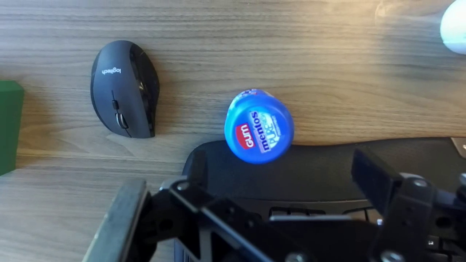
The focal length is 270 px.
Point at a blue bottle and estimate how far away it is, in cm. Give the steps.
Location: (259, 126)
Edges: (233, 151), (281, 103)
Span in pixels = sqrt((281 - 233)^2 + (151 - 103)^2) = 68 px
Physical span: about 5.3 cm
Depth = focal length * physical span / span in pixels = 270 * 5.3 / 68 = 21.0 cm
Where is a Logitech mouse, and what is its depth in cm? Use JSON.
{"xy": [125, 87], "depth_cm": 26.9}
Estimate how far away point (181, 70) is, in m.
0.299
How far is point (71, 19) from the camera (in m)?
0.294
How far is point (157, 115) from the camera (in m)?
0.311
